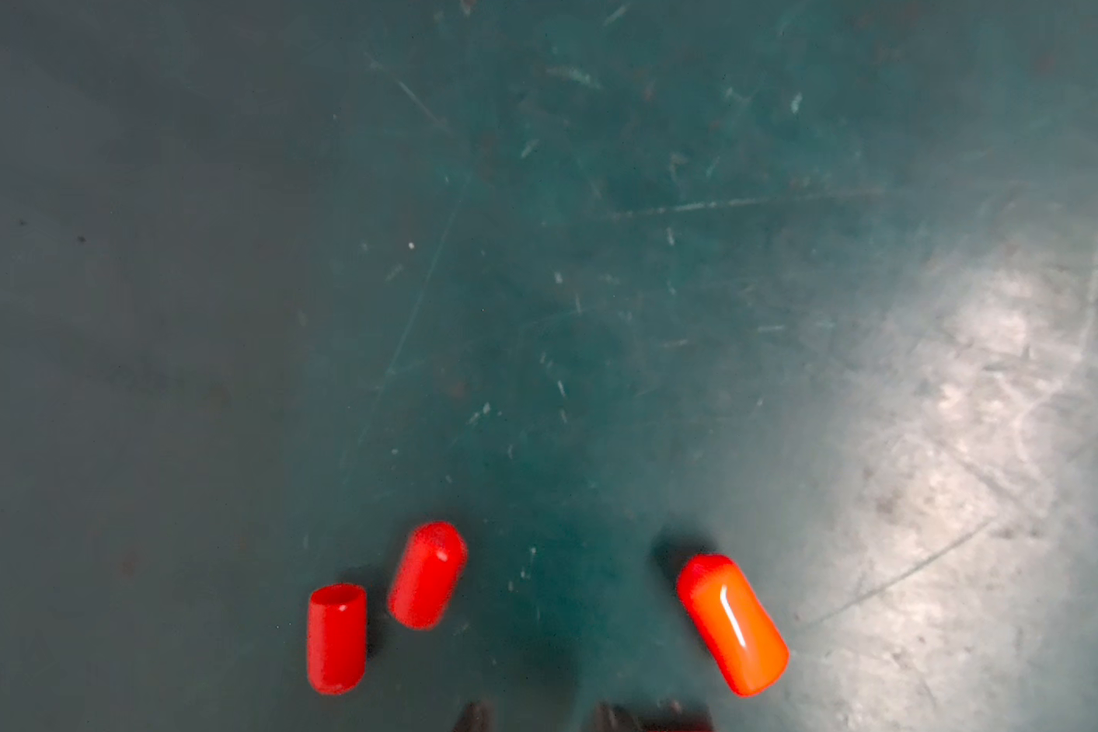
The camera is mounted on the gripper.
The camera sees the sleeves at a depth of 91 mm.
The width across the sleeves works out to 12 mm.
